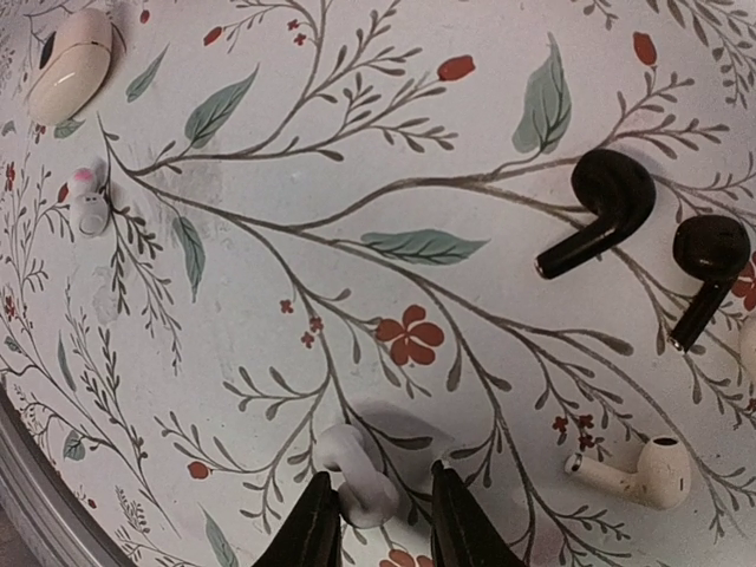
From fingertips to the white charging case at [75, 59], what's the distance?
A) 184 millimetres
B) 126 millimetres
A)
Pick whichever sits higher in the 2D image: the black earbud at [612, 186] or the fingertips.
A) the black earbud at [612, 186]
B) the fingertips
A)
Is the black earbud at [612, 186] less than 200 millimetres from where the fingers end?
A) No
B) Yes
B)
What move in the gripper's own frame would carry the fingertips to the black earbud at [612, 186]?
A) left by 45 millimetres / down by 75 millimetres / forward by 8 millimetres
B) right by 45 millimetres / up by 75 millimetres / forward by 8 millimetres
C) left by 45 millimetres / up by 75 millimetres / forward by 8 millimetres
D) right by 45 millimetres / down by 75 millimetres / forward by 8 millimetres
B)
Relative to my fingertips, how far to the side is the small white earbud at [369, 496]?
left by 4 millimetres
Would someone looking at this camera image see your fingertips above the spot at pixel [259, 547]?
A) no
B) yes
B)
